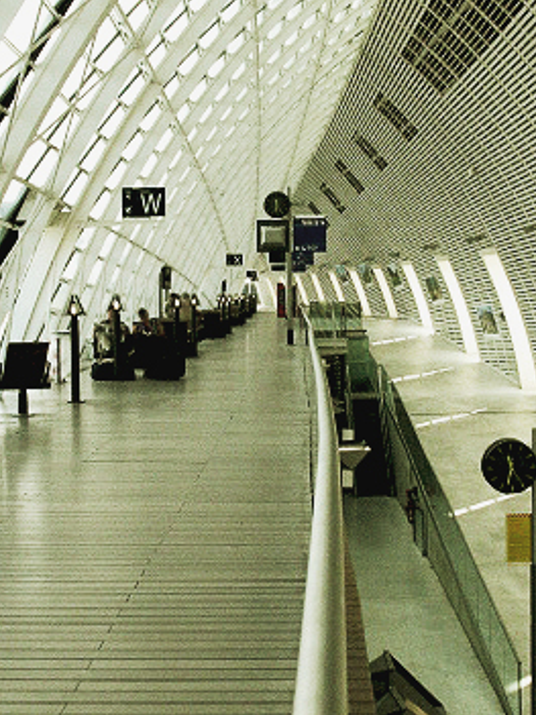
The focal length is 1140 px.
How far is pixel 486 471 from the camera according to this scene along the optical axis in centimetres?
1884

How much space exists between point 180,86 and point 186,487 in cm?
2266

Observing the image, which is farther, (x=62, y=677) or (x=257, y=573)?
(x=257, y=573)

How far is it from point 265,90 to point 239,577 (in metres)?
39.1

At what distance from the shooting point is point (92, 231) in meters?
37.4

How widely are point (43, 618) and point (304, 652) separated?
188 inches

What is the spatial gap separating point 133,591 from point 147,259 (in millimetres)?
44426

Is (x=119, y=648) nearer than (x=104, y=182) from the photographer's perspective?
Yes

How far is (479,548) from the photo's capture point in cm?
2764

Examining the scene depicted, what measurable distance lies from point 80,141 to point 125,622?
2030cm

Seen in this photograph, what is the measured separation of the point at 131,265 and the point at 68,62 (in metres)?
28.0

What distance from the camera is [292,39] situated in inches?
1635

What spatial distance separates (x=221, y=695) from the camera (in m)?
5.78

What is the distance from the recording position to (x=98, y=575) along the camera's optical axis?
319 inches

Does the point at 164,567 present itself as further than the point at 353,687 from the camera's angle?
Yes

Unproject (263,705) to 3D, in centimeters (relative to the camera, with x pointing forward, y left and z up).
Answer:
(563, 2, -170)

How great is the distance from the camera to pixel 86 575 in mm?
8116

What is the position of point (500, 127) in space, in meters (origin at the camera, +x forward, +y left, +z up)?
(31.84, -6.59, 6.53)

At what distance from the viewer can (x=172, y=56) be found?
28168mm

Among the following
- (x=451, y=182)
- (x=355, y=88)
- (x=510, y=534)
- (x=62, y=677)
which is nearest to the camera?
(x=62, y=677)

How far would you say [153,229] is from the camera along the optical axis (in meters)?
48.1

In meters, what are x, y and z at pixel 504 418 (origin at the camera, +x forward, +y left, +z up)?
(39.78, -8.29, -2.13)

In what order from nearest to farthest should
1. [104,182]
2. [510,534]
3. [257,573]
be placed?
1. [257,573]
2. [510,534]
3. [104,182]
